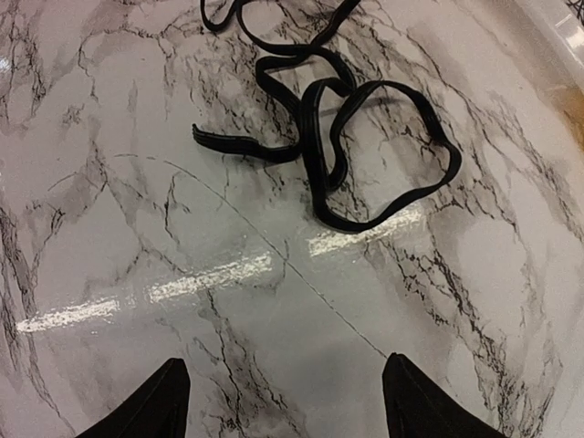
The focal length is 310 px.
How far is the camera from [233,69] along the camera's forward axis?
14.8 centimetres

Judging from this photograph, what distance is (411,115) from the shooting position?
14.3 centimetres

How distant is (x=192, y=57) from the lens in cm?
15.0

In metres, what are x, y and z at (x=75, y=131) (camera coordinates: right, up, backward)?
(-0.118, 0.048, -0.146)

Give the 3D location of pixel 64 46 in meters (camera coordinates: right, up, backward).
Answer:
(-0.150, 0.116, -0.156)

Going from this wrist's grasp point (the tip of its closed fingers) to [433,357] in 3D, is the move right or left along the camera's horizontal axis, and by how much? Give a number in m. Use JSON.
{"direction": "right", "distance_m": 0.069}

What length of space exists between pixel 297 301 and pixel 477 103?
14.2 cm

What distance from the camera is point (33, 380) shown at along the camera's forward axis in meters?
0.127

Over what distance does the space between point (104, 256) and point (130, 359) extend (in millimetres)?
52

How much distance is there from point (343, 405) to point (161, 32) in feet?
0.724

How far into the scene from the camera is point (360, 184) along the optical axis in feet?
0.456

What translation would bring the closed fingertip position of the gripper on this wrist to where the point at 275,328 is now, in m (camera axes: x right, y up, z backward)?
(-0.005, 0.003, -0.037)

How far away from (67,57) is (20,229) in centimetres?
11.4

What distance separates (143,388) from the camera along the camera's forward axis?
0.233 feet

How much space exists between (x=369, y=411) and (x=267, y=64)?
174 millimetres

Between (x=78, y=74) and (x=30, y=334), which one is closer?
(x=30, y=334)

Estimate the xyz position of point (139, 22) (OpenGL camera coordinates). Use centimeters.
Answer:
(-9.0, 12.1, -15.6)

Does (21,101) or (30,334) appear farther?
(21,101)

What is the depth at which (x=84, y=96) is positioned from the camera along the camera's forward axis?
149 mm

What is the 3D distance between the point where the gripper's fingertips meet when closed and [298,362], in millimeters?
38

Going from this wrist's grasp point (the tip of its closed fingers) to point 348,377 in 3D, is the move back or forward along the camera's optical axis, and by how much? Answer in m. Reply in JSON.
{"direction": "forward", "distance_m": 0.034}

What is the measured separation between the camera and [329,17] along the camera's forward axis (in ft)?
0.500

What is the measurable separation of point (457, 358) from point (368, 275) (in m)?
0.064

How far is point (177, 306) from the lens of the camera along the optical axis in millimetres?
133
